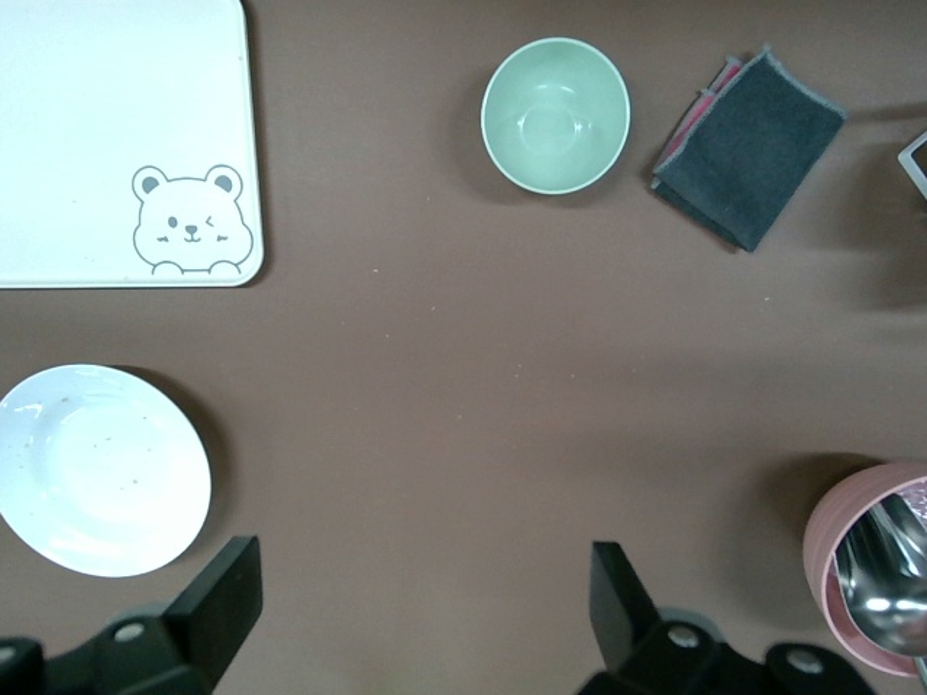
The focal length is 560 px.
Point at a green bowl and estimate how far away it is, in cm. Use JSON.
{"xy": [555, 122], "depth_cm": 49.3}
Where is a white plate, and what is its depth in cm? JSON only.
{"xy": [105, 469], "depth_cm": 57.7}
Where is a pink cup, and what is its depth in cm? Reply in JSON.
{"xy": [848, 500], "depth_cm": 49.7}
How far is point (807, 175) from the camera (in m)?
0.505
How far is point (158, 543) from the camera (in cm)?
57.6
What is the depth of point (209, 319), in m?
0.547
